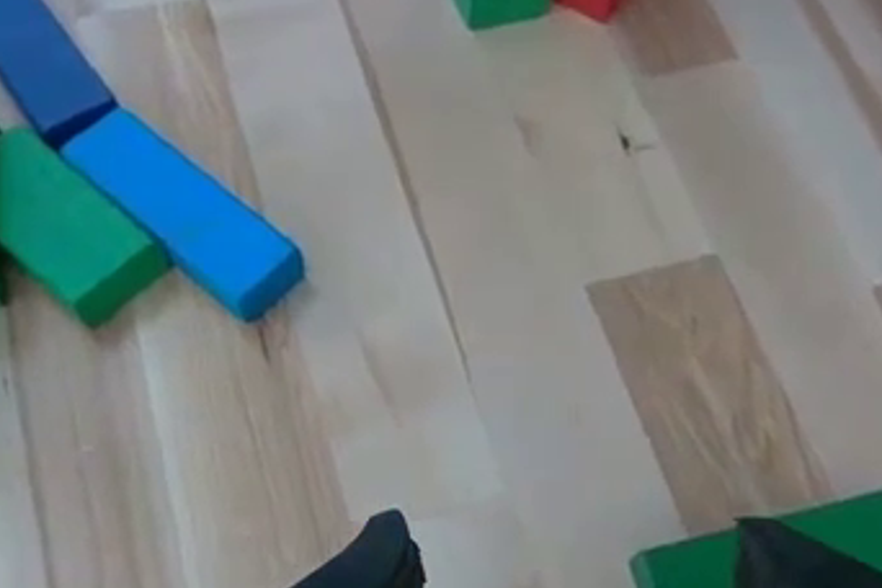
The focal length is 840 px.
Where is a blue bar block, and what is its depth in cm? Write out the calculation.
Location: (230, 251)
Edge pixels: (87, 132), (283, 295)
Size in pixels = √((283 − 87)² + (295 − 132)²) = 255 px
Real size ≈ 7.8 cm
Depth = focal length × real size / size in pixels = 840 × 7.8 / 255 = 25.7 cm
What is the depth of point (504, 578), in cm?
22.2
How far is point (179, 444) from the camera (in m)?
0.228
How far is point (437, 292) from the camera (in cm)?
25.3
